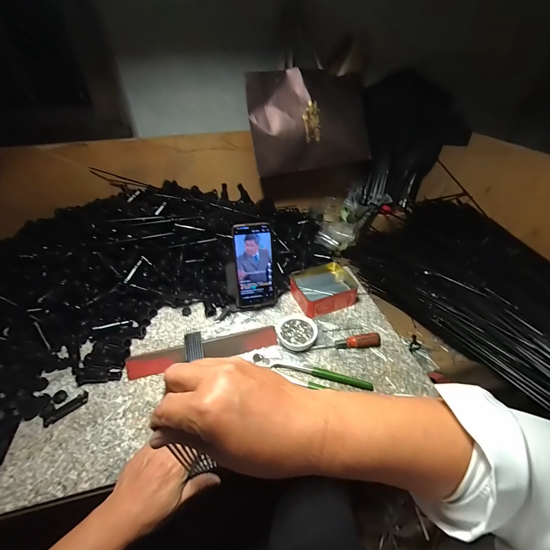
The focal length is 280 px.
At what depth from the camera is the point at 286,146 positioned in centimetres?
66.3

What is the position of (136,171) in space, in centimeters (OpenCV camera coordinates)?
(-33.5, -24.9, 68.1)

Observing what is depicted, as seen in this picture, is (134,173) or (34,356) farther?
(134,173)

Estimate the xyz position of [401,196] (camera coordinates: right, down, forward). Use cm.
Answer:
(37.1, -22.9, 82.8)

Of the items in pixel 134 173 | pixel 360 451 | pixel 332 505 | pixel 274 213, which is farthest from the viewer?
pixel 274 213

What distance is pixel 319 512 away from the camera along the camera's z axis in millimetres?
475

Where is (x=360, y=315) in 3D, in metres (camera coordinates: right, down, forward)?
(0.180, 0.085, 0.595)

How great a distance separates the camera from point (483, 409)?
189 mm

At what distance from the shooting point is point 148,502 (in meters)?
0.328

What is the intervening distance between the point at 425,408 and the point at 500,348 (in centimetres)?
38.8

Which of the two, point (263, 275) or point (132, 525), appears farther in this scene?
point (263, 275)

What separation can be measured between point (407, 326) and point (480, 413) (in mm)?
436

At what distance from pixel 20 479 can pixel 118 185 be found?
23.89 inches

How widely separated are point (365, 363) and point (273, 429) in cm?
36.9

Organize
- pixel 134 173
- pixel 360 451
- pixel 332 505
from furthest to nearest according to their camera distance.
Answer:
pixel 134 173
pixel 332 505
pixel 360 451

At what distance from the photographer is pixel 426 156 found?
83.3 centimetres

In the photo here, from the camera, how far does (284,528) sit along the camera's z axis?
0.475 metres

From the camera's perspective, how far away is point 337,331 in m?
0.561

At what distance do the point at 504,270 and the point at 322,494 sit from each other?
537 millimetres

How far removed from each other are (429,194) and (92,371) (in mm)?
940

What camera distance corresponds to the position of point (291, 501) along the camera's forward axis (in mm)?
498

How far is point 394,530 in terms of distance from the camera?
0.763 metres
